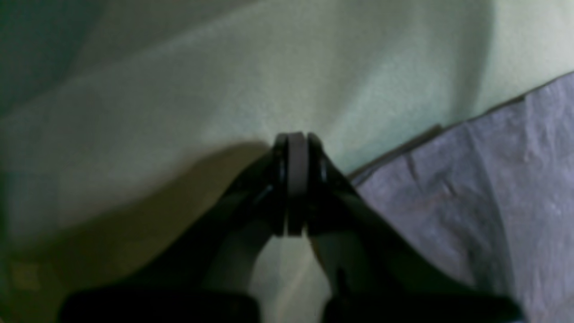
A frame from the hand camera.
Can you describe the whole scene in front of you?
My dark gripper reaches in from the bottom of the view, over a pale grey-green surface. A crumpled blue-grey cloth lies on the right, and shadows fall across the surface. The left edge of the view is darker and blurry.
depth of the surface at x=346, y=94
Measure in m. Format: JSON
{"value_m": 0.137}
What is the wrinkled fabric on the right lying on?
It is lying on a pale grey-green surface.
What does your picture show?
It shows my black gripper above a pale greenish surface, with a wrinkled blue-grey cloth to the right.
